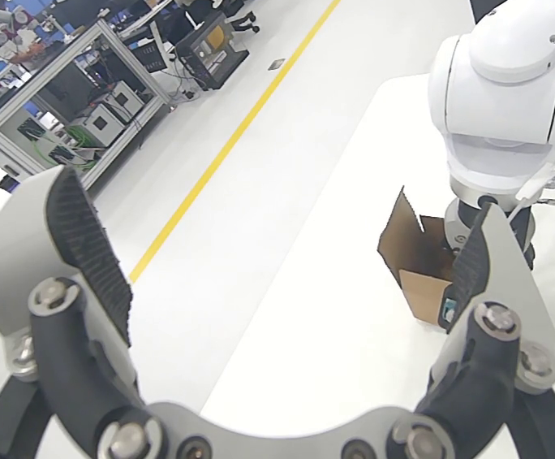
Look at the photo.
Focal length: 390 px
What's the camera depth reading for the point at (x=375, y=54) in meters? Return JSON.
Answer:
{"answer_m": 2.19}
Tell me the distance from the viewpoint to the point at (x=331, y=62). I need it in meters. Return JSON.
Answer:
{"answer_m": 2.39}
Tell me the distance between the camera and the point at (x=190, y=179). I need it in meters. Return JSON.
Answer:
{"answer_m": 2.42}
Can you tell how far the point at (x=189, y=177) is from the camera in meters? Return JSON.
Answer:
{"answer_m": 2.44}
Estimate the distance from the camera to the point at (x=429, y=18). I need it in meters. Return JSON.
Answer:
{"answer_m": 2.13}
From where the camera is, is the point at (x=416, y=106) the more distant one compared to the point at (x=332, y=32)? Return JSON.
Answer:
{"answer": false}
